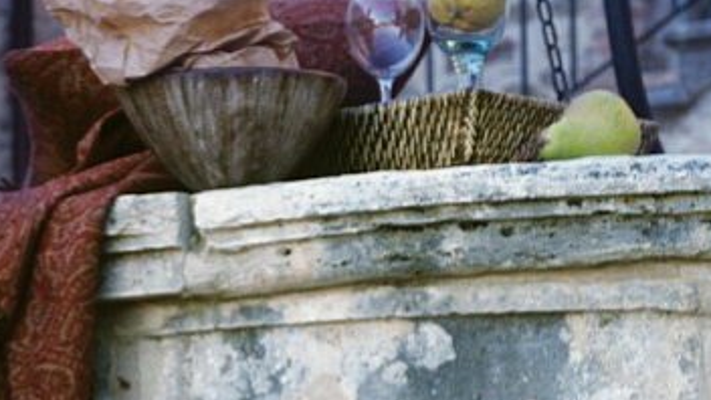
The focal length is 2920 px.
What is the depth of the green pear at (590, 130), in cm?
330.9
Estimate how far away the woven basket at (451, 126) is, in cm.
332.0
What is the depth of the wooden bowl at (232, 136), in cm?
327.5
